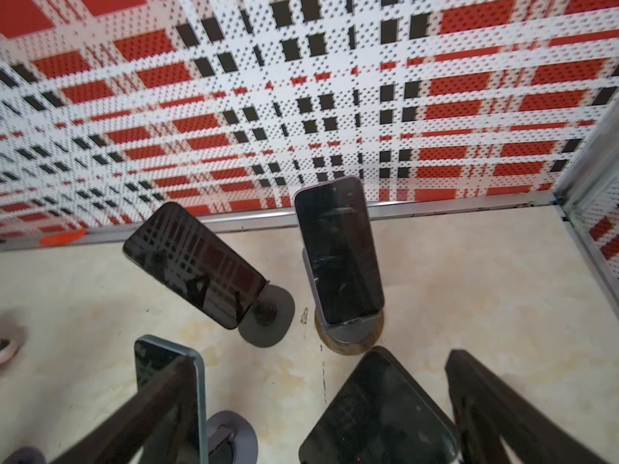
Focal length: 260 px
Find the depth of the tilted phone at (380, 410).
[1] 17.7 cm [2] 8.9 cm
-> [1]
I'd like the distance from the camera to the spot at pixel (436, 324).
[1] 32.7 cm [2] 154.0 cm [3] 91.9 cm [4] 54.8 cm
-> [1]
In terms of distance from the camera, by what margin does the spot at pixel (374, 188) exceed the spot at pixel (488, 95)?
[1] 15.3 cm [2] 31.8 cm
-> [1]
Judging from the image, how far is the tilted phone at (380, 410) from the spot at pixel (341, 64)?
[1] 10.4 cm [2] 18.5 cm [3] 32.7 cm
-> [3]
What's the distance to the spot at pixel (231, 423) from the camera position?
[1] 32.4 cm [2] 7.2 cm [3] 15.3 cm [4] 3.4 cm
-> [1]
